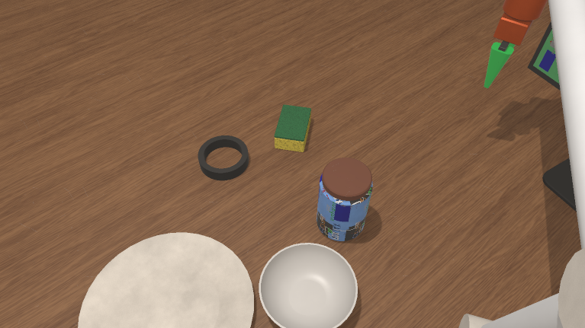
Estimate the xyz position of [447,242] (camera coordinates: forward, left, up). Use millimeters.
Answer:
(802, -273, -139)

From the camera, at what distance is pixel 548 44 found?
0.85 m

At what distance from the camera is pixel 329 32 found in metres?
1.20

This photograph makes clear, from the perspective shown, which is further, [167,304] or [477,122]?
[477,122]

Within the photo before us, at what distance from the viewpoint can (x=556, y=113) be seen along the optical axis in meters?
1.01

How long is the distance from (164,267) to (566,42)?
64.8 centimetres

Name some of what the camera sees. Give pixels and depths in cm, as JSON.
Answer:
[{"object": "plate", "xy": [168, 304], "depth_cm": 72.5}, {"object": "bowl", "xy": [308, 289], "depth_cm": 74.2}, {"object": "jar", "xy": [343, 199], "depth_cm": 70.5}]

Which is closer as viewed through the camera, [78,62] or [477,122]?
[477,122]

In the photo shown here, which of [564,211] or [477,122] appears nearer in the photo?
[564,211]

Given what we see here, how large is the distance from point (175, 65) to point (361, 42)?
0.47 meters

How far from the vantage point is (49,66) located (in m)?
1.11

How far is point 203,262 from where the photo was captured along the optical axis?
0.77 metres

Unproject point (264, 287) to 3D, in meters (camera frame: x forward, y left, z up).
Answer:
(0.715, 0.044, -0.194)

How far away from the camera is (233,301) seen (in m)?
0.72

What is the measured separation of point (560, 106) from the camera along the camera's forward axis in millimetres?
1025

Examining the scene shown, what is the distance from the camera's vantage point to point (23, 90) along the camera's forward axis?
1053mm

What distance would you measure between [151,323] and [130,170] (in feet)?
1.06

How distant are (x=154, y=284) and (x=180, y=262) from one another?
0.176 ft
